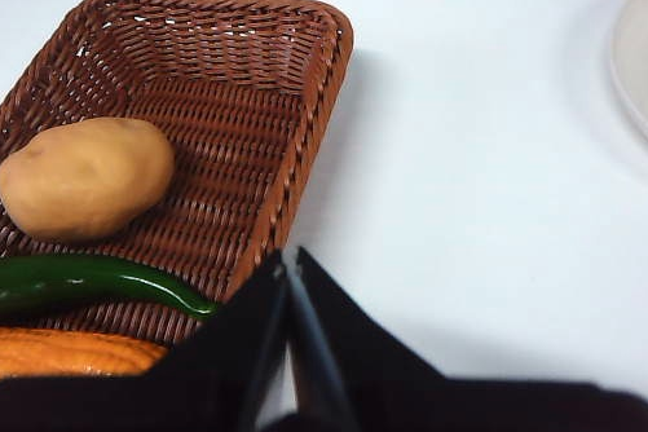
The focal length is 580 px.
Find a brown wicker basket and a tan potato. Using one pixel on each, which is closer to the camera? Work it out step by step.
Brown wicker basket: pixel (237, 74), depth ~ 39.5 cm
Tan potato: pixel (93, 172), depth ~ 29.8 cm
Comparison: 29.8 < 39.5
Closer to the camera: tan potato
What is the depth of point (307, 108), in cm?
31.0
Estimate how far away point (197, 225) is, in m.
0.336
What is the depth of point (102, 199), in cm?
29.9
